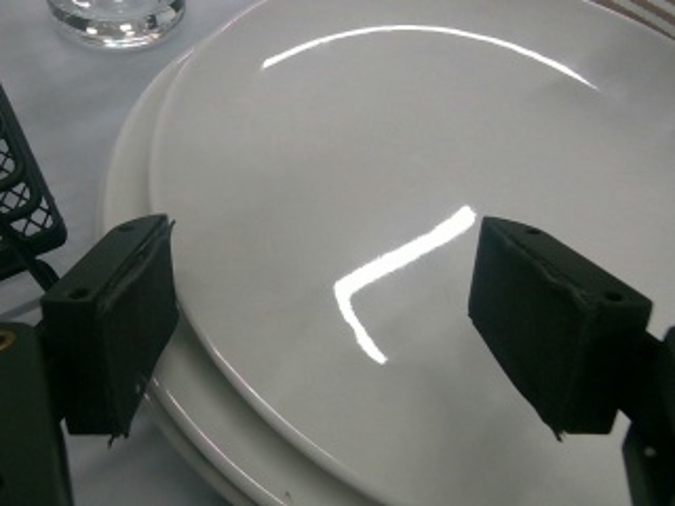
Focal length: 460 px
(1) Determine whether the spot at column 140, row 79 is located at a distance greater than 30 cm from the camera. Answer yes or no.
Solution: no
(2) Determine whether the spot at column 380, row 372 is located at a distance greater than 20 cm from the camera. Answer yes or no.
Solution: no
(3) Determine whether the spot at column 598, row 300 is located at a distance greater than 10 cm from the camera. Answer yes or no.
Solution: no
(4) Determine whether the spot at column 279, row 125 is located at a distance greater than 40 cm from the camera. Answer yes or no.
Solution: no
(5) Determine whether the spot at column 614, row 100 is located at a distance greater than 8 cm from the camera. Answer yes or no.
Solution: yes
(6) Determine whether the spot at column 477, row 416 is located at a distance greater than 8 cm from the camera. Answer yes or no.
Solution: yes
